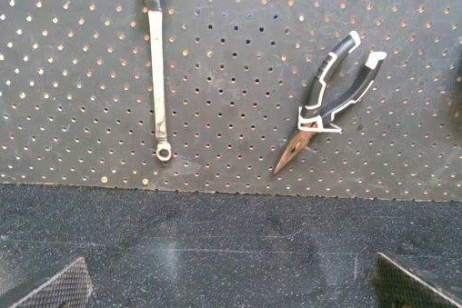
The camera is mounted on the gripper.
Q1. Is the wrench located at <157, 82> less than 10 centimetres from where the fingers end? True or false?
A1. false

